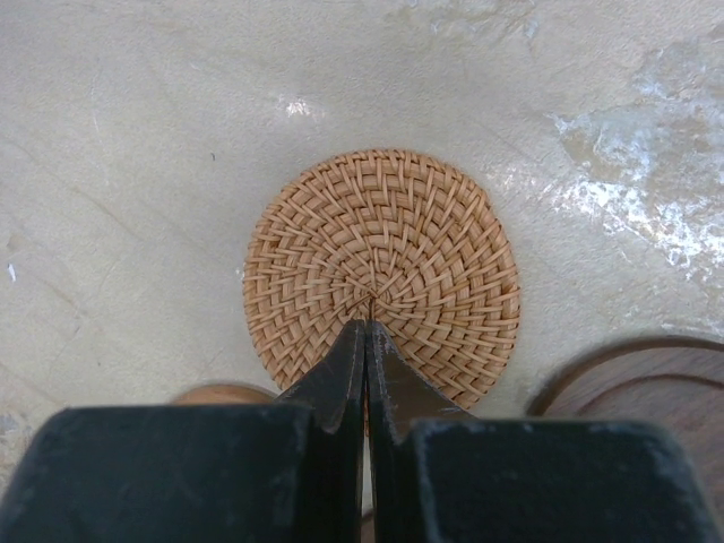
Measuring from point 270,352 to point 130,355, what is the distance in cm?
6.9

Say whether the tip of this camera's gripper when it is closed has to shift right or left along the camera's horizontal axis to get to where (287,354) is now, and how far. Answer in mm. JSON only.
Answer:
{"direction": "left", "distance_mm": 28}

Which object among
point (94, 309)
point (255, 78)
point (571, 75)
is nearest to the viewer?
point (571, 75)

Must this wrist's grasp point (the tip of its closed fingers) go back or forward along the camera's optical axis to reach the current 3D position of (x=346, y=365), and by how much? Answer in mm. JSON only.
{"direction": "back", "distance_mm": 48}

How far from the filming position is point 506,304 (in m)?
0.143

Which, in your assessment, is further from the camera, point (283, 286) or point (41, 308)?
point (41, 308)

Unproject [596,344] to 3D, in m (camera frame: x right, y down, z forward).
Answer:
(0.073, 0.021, 0.143)

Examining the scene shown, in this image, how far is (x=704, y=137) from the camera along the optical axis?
5.13 inches

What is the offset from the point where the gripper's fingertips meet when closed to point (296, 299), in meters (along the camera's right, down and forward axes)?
(-0.024, -0.011, 0.006)

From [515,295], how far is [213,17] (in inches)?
5.77

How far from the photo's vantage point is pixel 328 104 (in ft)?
0.508

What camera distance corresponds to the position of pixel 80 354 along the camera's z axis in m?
0.190

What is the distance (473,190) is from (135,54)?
14.0 centimetres

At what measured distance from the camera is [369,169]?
0.148 metres

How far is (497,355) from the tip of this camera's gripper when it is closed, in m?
0.043

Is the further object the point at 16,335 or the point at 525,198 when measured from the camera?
the point at 16,335

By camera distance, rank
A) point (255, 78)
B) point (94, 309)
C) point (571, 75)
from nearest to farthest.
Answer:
point (571, 75)
point (255, 78)
point (94, 309)

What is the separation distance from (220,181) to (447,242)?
0.088 meters

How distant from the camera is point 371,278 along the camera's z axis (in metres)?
0.150

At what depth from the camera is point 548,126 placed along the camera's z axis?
5.50 inches

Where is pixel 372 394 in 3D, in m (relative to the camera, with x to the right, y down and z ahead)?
(0.000, 0.022, 0.086)

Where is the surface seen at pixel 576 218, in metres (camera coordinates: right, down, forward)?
(0.065, -0.019, 0.140)

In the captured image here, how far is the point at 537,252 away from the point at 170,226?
5.38 inches

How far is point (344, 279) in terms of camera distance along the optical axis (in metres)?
0.152

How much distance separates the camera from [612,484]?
3.1 cm

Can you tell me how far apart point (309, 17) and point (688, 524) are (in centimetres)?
17.0

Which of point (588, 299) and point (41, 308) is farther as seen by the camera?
point (41, 308)
